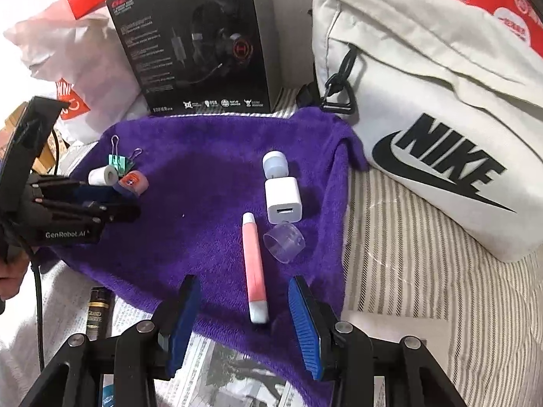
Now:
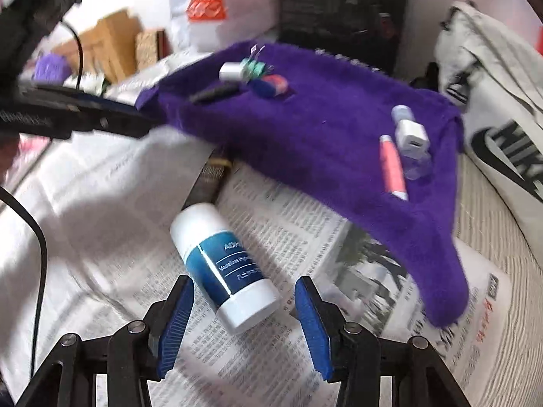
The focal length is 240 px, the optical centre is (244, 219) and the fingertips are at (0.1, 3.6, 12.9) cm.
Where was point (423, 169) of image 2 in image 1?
[303, 236]
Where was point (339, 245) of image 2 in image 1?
[205, 368]
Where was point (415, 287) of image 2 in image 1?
[297, 392]
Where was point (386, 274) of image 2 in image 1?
[259, 387]
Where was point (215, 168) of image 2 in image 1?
[95, 312]
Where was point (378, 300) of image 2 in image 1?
out of view
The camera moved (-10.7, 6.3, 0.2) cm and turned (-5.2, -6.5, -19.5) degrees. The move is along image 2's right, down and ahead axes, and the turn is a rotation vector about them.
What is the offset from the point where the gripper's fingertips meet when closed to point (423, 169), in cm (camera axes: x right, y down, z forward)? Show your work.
Same point in image 1: (303, 236)
Lens distortion: too large to triangulate
Depth by eye ≈ 17.3 cm
Right of the camera ≈ 16.6 cm
Down from the camera ≈ -4.7 cm
From the fingertips = (right, down, depth) - fingertips = (16.6, -4.7, 17.3) - (0.1, 3.6, 12.9) = (16.5, -8.3, 4.4) cm
Between the fingers? no
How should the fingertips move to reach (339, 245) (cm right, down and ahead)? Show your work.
Same point in image 1: (205, 368)
Lens distortion: too large to triangulate
Depth by eye ≈ 15.5 cm
Right of the camera ≈ 6.5 cm
Down from the camera ≈ 1.7 cm
From the fingertips = (right, down, depth) - fingertips = (6.5, 1.7, 15.5) - (0.1, 3.6, 12.9) = (6.4, -1.9, 2.6) cm
Between the fingers? no
